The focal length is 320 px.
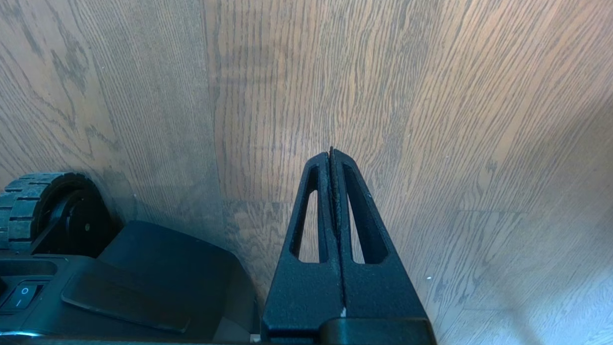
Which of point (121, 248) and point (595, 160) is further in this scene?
point (595, 160)

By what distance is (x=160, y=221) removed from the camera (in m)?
0.52

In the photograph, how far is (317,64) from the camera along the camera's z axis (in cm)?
37.2

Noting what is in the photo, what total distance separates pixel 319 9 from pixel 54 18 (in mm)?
285

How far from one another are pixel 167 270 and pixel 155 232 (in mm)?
73

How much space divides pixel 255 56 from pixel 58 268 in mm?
296

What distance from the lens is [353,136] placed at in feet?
1.42

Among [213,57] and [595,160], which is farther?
[595,160]

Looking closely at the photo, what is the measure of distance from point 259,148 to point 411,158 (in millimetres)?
217

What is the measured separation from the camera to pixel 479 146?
1.466ft

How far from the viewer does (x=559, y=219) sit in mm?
536

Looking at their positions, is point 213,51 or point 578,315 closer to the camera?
point 213,51

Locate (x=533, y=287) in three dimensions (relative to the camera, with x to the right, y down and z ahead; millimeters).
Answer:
(469, 238, 653)

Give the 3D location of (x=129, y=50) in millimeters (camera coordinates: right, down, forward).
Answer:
(-202, -139, 357)

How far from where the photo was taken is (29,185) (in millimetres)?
377

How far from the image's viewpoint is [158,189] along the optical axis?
0.48 m

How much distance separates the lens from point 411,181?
1.582ft
